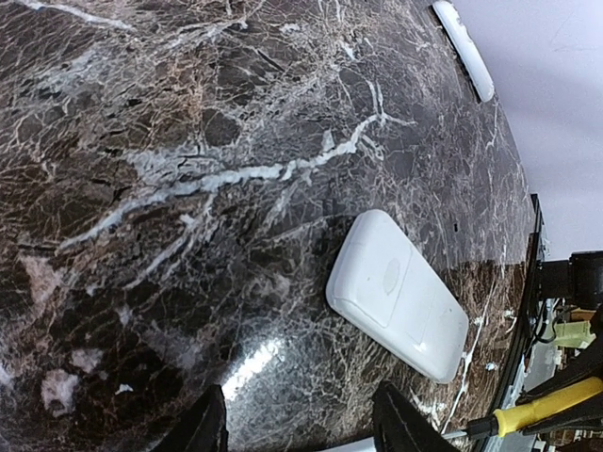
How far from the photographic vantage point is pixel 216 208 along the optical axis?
11.8 centimetres

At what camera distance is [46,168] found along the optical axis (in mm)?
81

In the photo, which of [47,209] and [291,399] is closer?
[47,209]

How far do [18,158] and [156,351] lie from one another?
0.079 metres

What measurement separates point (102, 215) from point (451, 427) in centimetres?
29.5

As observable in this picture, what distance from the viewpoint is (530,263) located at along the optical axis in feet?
1.388

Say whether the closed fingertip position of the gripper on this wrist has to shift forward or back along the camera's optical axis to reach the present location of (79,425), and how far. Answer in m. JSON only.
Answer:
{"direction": "back", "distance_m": 0.017}

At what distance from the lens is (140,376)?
0.092 meters

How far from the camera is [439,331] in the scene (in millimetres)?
175

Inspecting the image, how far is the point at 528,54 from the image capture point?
397 millimetres

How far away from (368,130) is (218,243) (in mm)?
116

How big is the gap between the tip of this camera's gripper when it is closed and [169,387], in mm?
46

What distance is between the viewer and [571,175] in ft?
1.539

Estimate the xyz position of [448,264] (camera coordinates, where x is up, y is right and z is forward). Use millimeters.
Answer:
(-28, 118, 226)

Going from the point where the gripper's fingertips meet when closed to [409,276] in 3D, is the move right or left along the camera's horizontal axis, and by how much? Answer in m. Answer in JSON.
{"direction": "right", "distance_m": 0.057}

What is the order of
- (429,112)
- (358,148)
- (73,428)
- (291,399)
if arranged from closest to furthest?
(73,428) → (291,399) → (358,148) → (429,112)

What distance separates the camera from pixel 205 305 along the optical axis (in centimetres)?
11.1

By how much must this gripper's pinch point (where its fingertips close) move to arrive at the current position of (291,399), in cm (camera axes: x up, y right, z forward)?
(-2.1, -0.3, 3.5)

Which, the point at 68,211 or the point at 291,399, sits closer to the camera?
the point at 68,211

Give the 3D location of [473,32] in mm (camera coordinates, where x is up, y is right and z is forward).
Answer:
(333, 307, 424)

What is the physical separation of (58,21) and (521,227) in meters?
0.546

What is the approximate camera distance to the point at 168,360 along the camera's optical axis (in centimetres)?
9.9

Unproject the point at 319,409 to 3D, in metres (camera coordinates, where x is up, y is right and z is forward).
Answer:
(-0.086, 0.012, 0.136)

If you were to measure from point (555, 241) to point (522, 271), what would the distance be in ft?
1.065

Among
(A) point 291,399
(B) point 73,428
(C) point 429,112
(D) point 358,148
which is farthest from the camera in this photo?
(C) point 429,112

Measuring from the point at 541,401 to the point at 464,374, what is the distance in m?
0.107
